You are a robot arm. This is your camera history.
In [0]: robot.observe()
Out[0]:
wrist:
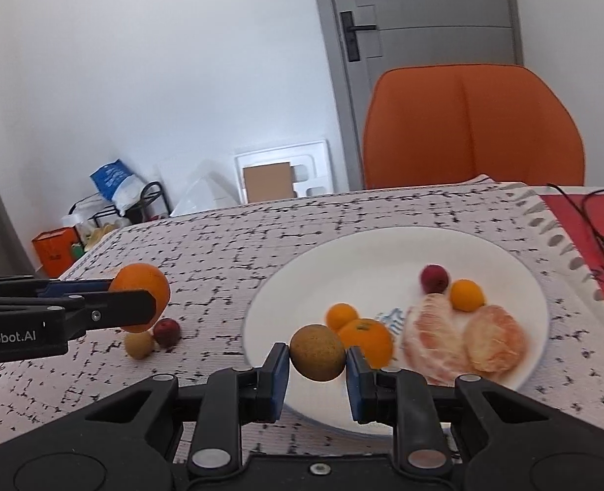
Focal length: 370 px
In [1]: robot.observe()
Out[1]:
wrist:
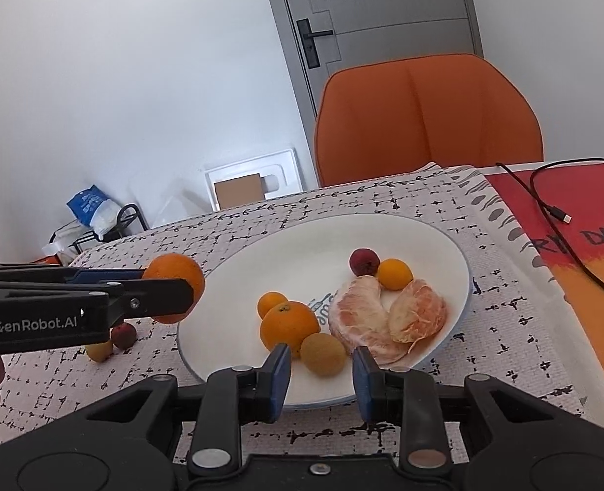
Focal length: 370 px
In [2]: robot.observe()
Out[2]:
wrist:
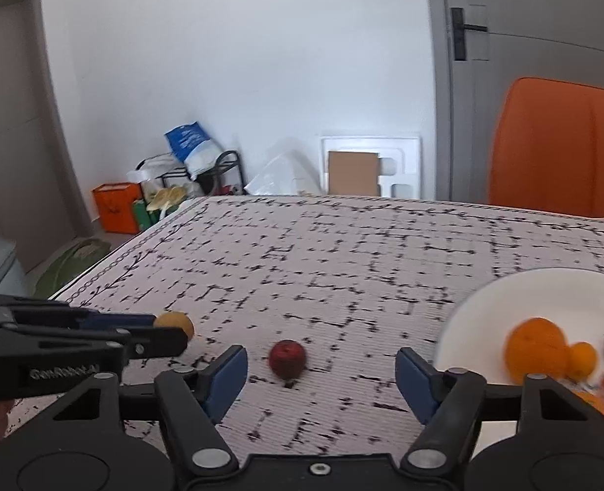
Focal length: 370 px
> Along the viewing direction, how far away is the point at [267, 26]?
Approx. 153.7 cm
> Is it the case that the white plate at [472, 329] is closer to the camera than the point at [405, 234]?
Yes
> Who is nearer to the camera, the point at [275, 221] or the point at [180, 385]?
The point at [180, 385]
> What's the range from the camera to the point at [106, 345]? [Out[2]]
Approx. 14.3 cm
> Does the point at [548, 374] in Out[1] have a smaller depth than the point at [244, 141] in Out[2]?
Yes
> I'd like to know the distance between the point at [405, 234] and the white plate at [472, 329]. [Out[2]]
Approx. 17.7 cm
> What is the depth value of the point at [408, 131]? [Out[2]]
Approx. 154.6 cm
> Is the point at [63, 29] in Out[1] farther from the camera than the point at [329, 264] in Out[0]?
Yes
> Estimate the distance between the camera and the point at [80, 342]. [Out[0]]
Approx. 31.8 cm
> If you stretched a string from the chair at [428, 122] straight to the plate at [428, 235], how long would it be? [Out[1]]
Approx. 54.7 cm
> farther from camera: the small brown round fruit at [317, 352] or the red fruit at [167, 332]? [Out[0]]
The red fruit
